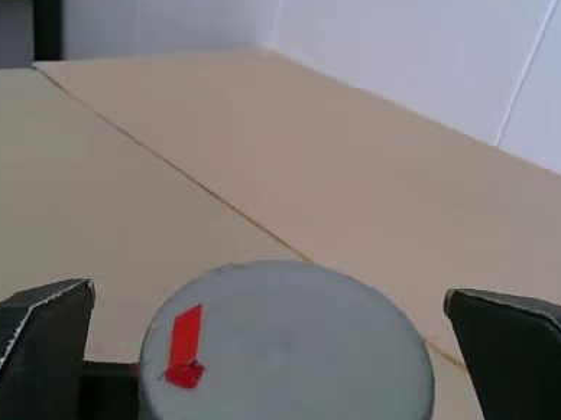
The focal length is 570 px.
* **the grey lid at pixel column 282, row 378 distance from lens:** 7.4 centimeters.
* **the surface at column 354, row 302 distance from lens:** 9.1 centimeters.
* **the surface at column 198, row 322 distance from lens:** 8.1 centimeters.
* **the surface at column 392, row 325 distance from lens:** 9.3 centimeters.
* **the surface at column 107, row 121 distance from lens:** 57.4 centimeters.
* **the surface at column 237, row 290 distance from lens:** 8.7 centimeters.
